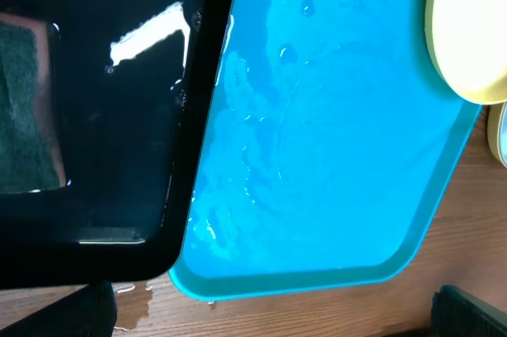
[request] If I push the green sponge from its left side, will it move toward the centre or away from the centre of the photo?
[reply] toward the centre
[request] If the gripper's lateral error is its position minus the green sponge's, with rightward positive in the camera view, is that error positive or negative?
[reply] positive
